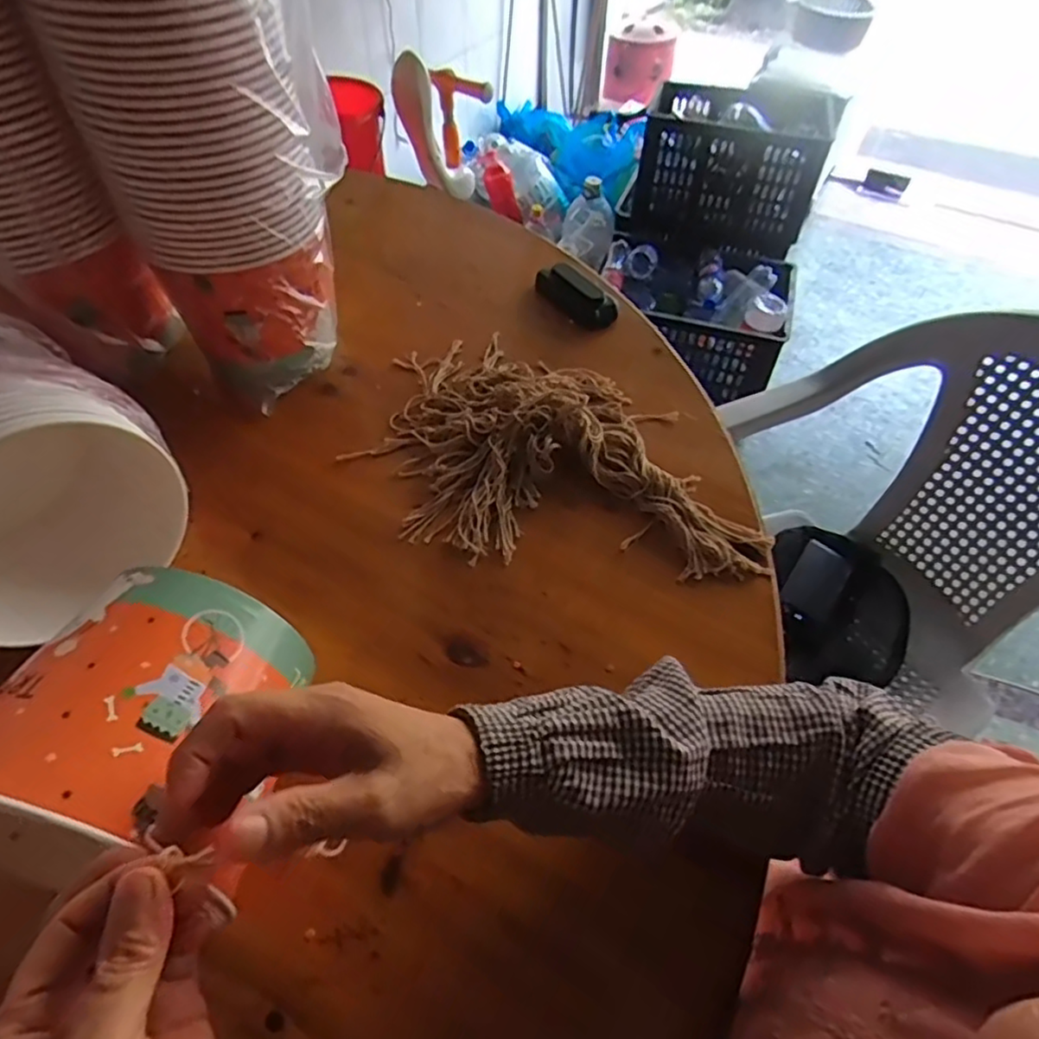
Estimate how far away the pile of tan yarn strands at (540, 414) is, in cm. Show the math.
Endpoints: (390, 416), (769, 554)
True size ≈ 36.4 cm
Size in pixels = √((769 − 390)² + (554 − 416)²) = 403 px
Focal length ≈ 640 px
Depth = focal length × true size / size in pixels = 640 × 36.4 / 403 = 57.8 cm
